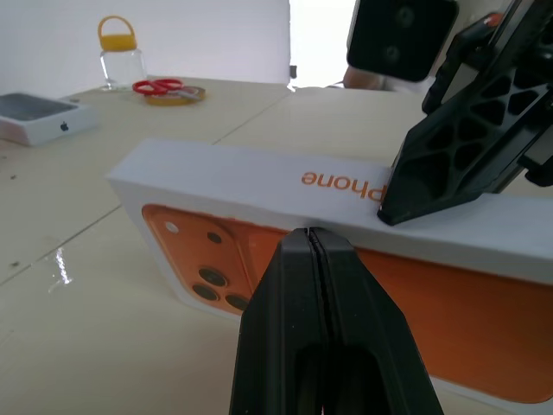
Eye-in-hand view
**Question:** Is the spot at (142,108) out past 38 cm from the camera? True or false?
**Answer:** True.

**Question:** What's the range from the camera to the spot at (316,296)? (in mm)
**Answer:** 65 mm.

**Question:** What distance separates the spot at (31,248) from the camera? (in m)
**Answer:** 0.24 m.

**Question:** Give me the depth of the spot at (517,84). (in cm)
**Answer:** 10 cm.

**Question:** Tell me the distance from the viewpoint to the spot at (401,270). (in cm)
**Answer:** 10 cm.

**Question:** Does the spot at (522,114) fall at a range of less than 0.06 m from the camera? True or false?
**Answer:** False.

